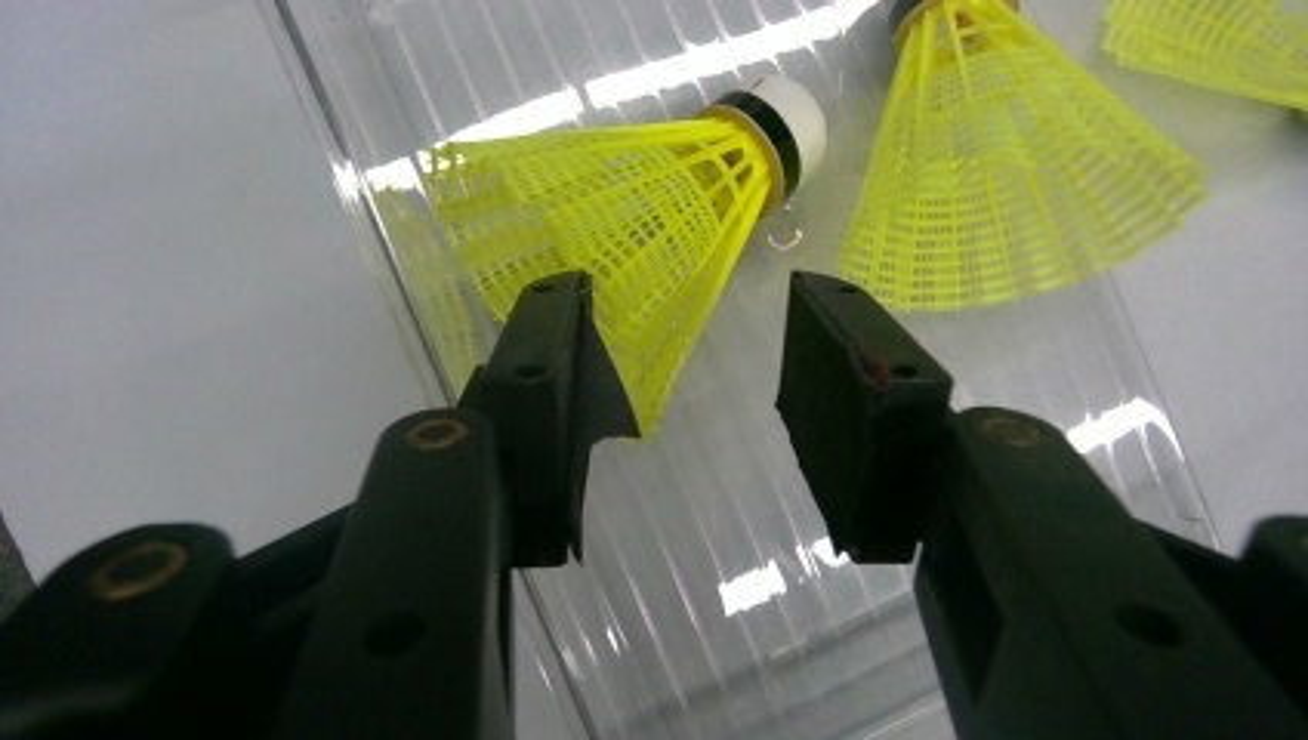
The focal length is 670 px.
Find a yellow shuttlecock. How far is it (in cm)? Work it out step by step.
Position in the image: (1022, 186)
Edges: (1006, 301), (1058, 50)
Span in the image = √((1058 − 1006)² + (301 − 50)²) = 256 px
Physical span ≈ 5.6 cm
Depth = focal length × physical span ÷ span in the image = 670 × 5.6 ÷ 256 = 14.7 cm
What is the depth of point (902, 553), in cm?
8.5
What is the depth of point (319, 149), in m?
0.154
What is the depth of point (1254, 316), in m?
0.176
